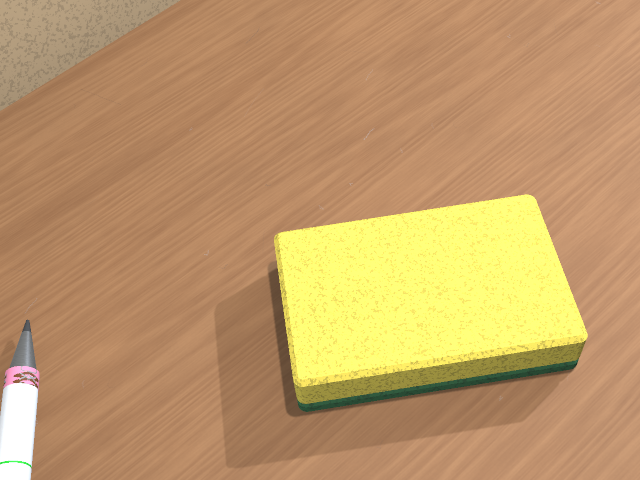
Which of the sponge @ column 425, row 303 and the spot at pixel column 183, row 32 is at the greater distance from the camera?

Checking the sponge @ column 425, row 303 against the spot at pixel column 183, row 32, the farther from the camera turns out to be the spot at pixel column 183, row 32.

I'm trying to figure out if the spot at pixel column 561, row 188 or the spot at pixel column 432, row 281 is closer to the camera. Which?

For the spot at pixel column 561, row 188 versus the spot at pixel column 432, row 281, closer to the camera is the spot at pixel column 432, row 281.

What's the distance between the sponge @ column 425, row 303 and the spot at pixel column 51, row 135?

The actual distance between the sponge @ column 425, row 303 and the spot at pixel column 51, row 135 is close to 21.4 centimetres.

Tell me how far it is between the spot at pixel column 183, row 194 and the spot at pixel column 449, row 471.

Taking depth into account, the spot at pixel column 183, row 194 and the spot at pixel column 449, row 471 are 17.4 centimetres apart.

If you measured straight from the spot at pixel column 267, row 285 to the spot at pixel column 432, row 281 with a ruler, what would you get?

A string stretched from the spot at pixel column 267, row 285 to the spot at pixel column 432, row 281 would measure 7.3 centimetres.

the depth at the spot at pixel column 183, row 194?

The depth at the spot at pixel column 183, row 194 is 39.0 centimetres.

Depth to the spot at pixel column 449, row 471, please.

The distance between the lens and the spot at pixel column 449, row 471 is 30.4 centimetres.

